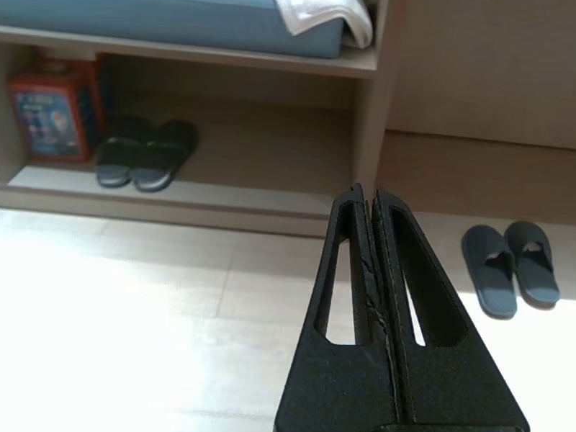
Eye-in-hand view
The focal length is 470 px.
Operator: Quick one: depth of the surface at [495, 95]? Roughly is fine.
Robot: 135 centimeters
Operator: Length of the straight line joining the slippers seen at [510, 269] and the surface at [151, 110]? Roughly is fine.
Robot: 104 centimeters
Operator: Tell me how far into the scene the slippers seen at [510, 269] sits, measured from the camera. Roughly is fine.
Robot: 102 centimeters
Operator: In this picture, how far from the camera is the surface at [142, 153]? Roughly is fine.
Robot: 116 centimeters
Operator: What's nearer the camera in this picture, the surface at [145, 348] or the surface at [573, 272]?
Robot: the surface at [145, 348]
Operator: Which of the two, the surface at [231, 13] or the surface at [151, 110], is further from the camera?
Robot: the surface at [151, 110]
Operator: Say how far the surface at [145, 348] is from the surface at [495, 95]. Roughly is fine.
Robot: 117 centimeters
